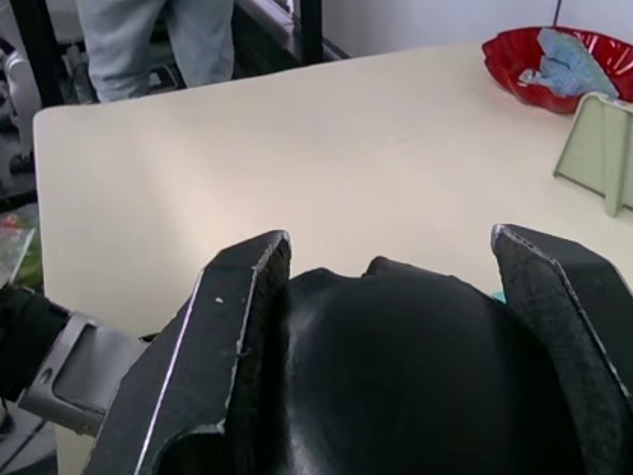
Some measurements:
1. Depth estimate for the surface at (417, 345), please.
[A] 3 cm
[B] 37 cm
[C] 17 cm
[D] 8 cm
[D] 8 cm
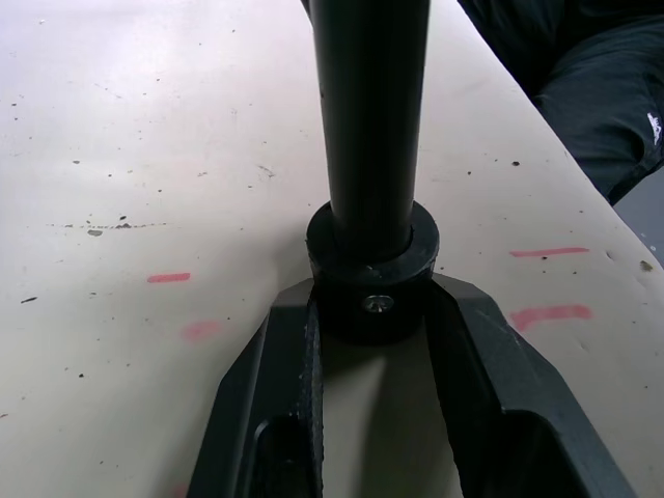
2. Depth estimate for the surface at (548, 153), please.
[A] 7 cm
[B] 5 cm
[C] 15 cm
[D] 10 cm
[C] 15 cm
